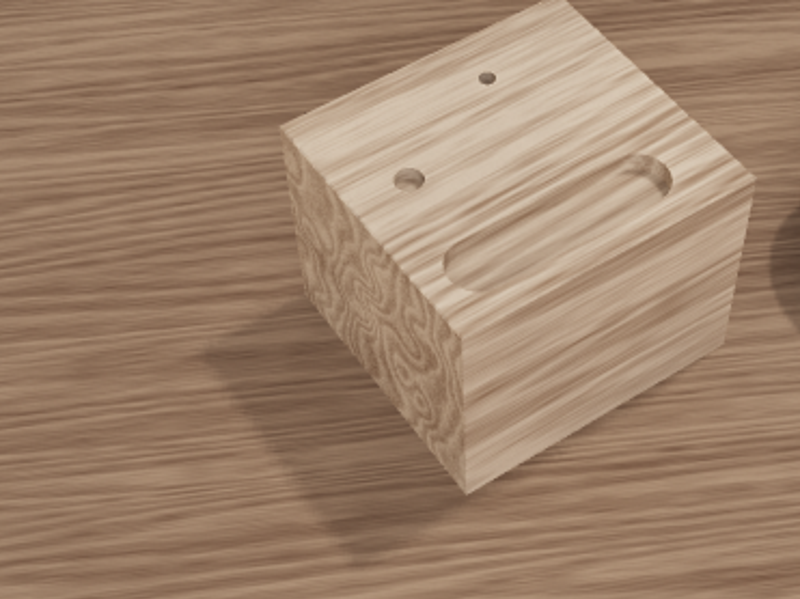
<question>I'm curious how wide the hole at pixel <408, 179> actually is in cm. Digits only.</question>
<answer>0.8</answer>
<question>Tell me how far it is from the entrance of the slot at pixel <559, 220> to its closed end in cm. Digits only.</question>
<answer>0.6</answer>
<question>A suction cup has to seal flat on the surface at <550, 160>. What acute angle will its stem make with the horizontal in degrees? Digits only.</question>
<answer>90</answer>
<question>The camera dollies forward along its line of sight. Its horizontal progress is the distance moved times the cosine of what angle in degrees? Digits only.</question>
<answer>51</answer>
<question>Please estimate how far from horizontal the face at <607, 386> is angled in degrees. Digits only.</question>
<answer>90</answer>
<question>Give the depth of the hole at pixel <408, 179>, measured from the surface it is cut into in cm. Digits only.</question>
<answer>0.4</answer>
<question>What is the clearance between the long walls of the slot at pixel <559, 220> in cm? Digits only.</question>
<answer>1.8</answer>
